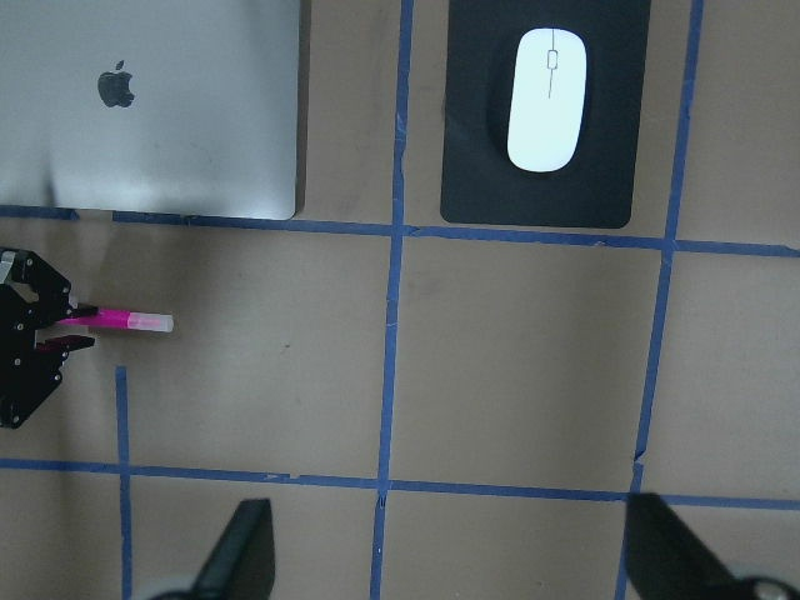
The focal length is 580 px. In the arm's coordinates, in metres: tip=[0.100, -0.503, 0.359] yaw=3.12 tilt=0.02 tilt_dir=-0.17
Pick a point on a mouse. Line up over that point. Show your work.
Mouse: pixel (548, 94)
Going straight down, the gripper lands at: (423, 320)
Error right in the picture ≈ 0.103 m
Error up in the picture ≈ 0.187 m
Picture right, in the arm's axes = (cos(yaw), sin(yaw)) = (cos(3.12), sin(3.12)) = (-1.000, 0.022)
Picture up, in the arm's axes = (-sin(yaw), cos(yaw)) = (-0.022, -1.000)
Move = error right * picture right + error up * picture up = 0.103 * (-1.000, 0.022) + 0.187 * (-0.022, -1.000) = (-0.107, -0.185) m
Goal = tip + move = (0.100, -0.503) + (-0.107, -0.185) = (-0.007, -0.688) m
Distance to move = sqrt((-0.107)^2 + (-0.185)^2) = 0.214 m
Lined up before the move (within 0.02 m)? 0.214 >= 0.02, so no
